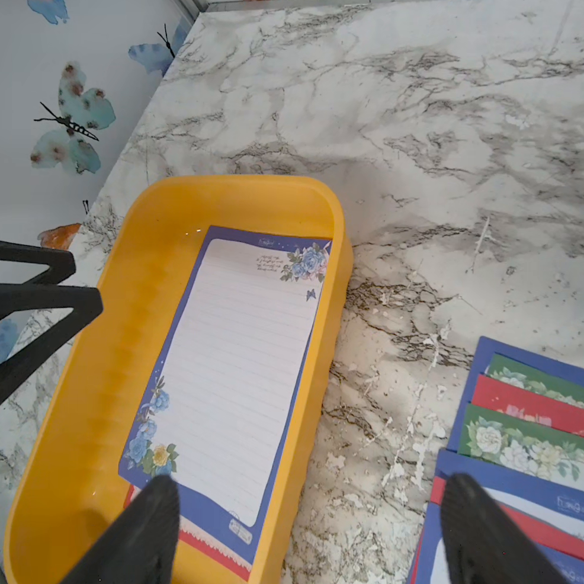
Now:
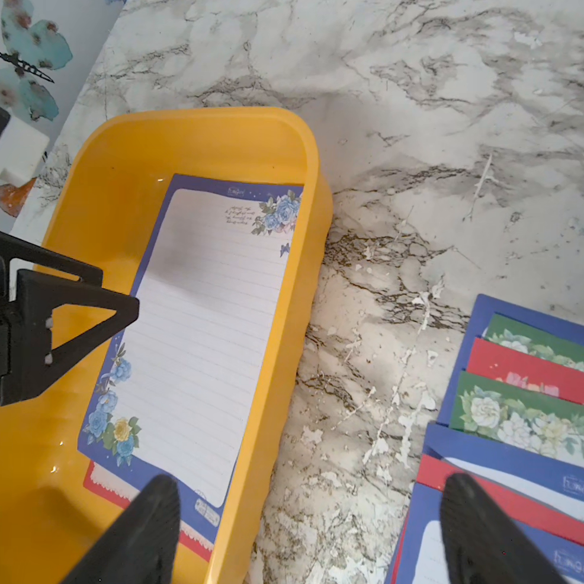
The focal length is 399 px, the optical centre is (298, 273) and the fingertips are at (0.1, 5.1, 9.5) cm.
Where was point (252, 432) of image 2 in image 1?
[287, 459]
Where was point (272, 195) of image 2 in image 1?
[298, 246]
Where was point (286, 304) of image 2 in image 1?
[317, 342]
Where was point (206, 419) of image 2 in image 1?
[239, 445]
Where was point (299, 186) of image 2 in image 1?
[323, 240]
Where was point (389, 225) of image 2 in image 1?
[402, 275]
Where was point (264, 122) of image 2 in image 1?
[294, 187]
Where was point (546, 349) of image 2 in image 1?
[539, 385]
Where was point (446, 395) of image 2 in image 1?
[454, 424]
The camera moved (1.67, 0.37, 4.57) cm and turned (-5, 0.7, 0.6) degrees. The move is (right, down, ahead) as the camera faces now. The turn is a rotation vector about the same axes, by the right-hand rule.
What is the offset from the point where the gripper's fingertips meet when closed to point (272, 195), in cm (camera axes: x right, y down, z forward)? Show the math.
Match in image 1: (298, 246)
Lens distortion: small
With the camera's turn undone = (298, 246) rotated by (5, -0.7, -0.6) degrees = (293, 211)
Parallax in x = 293 − 272 = 21 px
Pixels from centre = 293 − 298 = -5 px
Depth = (focal length × move right − pixels from centre × move ahead) / parallax = (399 × 1.67 − (-5) × 4.57) / 21 = (666.33 − (-22.85)) / 21 = 689.18 / 21 = 32.8 cm
Right of the camera ≈ -2.2 cm
Down from the camera ≈ -6.0 cm
From the fingertips = (right, down, depth) − fingertips = (-2.2, -6.0, 32.8) − (0.1, 5.1, 9.5) = (-2.3, -11.1, 23.3) cm
Between the fingers? no
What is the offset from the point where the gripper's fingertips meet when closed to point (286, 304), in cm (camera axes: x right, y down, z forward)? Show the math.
Match in image 1: (317, 342)
Lens distortion: small
With the camera's turn undone = (317, 342) rotated by (5, -0.7, -0.6) degrees = (312, 306)
Parallax in x = 312 − 286 = 26 px
Pixels from centre = 312 − 298 = 14 px
Depth = (focal length × move right − pixels from centre × move ahead) / parallax = (399 × 1.67 − 14 × 4.57) / 26 = (666.33 − 63.98) / 26 = 602.35 / 26 = 23.2 cm
Right of the camera = (x − centre x) × depth / focal length = (286 − 298) × 23.2 / 399 = -0.7 cm
Down from the camera = (y − centre y) × depth / focal length = (304 − 273) × 23.2 / 399 = 1.8 cm
From the fingertips = (right, down, depth) − fingertips = (-0.7, 1.8, 23.2) − (0.1, 5.1, 9.5) = (-0.8, -3.3, 13.7) cm
Between the fingers? no
